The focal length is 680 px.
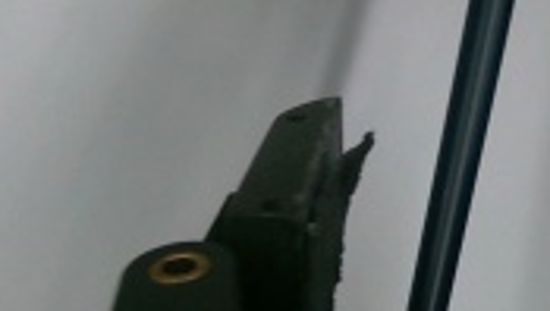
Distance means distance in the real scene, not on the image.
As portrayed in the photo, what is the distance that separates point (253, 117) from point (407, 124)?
0.174 ft

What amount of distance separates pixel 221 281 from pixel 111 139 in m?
0.182

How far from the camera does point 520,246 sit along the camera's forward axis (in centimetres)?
21.2

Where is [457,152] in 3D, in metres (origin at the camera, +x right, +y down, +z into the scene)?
(0.028, 0.000, 0.104)

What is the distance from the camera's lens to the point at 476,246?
0.214 m

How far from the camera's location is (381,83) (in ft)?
0.786

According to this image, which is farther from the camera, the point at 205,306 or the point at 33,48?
the point at 33,48

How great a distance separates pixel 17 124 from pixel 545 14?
0.628 feet

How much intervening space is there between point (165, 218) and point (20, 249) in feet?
0.147

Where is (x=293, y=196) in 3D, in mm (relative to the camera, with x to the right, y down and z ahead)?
(2, 5, 80)

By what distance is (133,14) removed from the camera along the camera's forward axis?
0.865ft

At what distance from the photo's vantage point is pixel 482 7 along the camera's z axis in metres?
0.118

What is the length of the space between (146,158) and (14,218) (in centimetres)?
4.4

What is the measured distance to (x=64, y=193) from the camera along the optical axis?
0.241 metres

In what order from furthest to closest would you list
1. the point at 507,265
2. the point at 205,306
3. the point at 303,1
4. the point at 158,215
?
the point at 303,1, the point at 158,215, the point at 507,265, the point at 205,306

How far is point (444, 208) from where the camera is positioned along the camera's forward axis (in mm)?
105

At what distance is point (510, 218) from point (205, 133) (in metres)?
0.106

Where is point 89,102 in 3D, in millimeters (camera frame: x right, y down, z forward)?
(-62, -19, 252)

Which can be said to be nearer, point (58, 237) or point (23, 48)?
point (58, 237)

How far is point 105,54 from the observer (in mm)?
259

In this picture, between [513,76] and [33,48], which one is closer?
[513,76]

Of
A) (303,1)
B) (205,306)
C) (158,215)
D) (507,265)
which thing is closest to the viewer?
(205,306)

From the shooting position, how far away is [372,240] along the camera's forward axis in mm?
219
